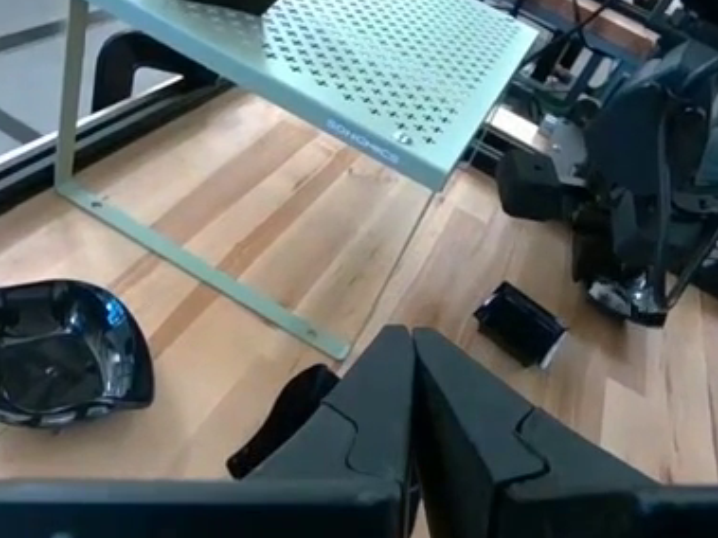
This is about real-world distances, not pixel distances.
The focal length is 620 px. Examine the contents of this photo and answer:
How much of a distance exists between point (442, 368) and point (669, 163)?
31.6cm

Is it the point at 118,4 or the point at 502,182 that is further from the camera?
the point at 502,182

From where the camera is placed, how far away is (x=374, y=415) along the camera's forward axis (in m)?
0.07

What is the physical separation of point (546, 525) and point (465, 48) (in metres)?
0.43

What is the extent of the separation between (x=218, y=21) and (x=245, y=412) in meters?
0.21

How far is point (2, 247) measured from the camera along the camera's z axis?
1.186 feet

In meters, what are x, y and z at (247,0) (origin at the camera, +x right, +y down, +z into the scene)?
(-0.063, -0.151, 0.341)

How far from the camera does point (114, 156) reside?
456mm

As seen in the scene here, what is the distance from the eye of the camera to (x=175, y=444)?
0.31m

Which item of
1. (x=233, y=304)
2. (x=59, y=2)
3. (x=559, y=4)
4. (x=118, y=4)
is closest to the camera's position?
(x=118, y=4)

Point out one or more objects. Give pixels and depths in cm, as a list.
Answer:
- wavy plate [46,353]: 30.9 cm

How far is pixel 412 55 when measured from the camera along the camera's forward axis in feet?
1.27

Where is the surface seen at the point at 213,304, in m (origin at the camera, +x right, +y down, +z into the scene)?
(-0.092, 0.022, 0.387)

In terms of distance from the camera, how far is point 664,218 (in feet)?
1.20

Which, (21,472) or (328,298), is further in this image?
(328,298)

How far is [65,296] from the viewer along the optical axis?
0.33 meters

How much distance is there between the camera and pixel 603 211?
455mm

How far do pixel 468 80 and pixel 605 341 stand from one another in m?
0.24
